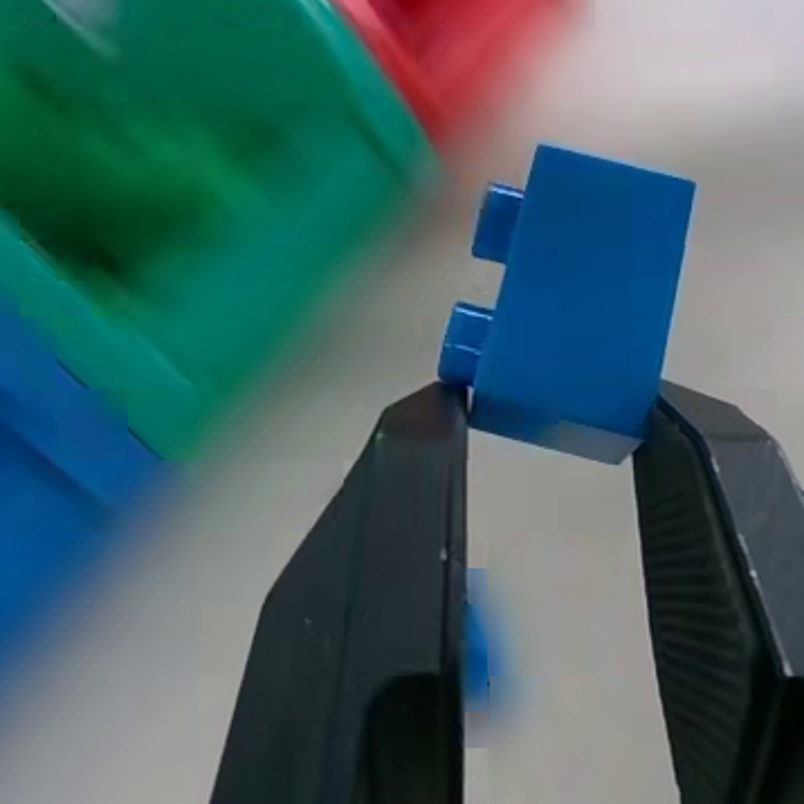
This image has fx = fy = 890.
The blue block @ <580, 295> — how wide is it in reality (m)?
0.02 metres
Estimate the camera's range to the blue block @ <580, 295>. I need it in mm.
96 millimetres
